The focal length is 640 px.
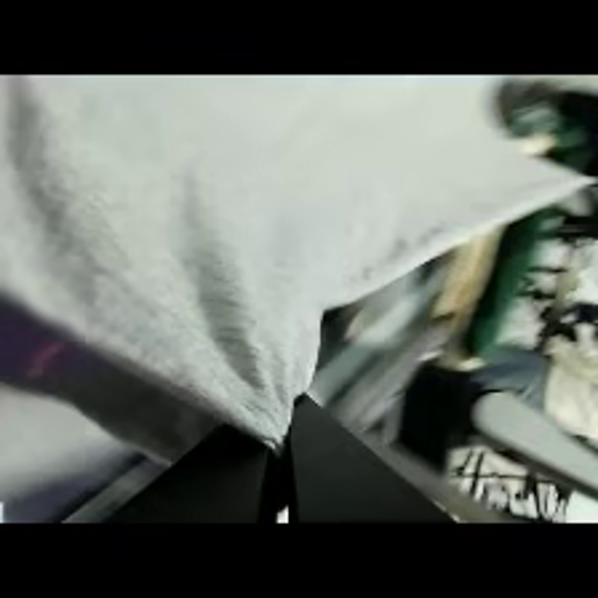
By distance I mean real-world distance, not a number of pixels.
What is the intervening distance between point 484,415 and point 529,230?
11.43 inches

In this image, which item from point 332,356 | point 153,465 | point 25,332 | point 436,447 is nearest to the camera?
point 25,332

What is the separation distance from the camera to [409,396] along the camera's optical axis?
0.78m

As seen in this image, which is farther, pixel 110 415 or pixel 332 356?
pixel 332 356

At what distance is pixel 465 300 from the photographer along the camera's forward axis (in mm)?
919

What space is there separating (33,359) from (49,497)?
78 millimetres

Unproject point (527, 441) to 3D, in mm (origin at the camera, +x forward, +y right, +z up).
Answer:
(702, 272, -146)

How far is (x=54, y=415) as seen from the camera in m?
0.29

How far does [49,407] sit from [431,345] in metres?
0.63

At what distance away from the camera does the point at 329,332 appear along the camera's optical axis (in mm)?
559

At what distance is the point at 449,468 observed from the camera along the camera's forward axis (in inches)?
30.25

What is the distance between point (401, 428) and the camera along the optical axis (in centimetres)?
78.6

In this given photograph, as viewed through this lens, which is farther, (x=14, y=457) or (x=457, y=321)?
(x=457, y=321)

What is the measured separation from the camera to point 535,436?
2.308ft

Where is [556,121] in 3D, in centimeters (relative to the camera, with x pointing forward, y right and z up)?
(86.9, 37.7, 25.5)

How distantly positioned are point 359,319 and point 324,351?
0.07 m

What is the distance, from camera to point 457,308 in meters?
0.92

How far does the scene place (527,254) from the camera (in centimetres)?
88.8

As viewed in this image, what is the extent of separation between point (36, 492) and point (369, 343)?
417 millimetres

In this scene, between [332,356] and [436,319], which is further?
[436,319]

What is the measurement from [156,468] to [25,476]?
0.317ft

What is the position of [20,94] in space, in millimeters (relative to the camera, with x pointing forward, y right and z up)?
(221, -89, 74)

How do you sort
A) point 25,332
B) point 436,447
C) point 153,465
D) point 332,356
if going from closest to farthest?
point 25,332 < point 153,465 < point 332,356 < point 436,447
